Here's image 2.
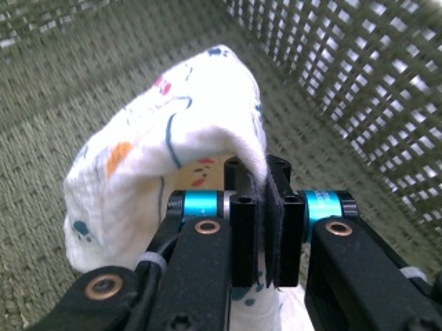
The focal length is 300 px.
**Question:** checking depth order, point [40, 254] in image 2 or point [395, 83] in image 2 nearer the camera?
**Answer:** Point [395, 83] in image 2, I think.

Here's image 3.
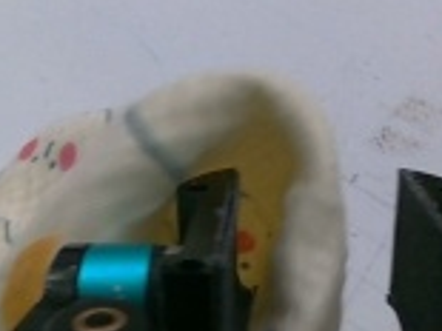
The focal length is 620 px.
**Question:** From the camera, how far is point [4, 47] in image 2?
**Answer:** 258 millimeters or so.

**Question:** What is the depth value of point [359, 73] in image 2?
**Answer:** It's 179 millimeters away.

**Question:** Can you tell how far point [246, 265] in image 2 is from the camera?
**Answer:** The camera is 82 millimeters from point [246, 265] in image 2.

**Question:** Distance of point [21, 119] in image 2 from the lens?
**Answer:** About 235 millimeters from the camera.

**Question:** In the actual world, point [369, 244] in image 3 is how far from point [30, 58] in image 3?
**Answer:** About 162 millimeters apart.

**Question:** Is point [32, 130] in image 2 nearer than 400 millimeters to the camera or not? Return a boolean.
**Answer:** True

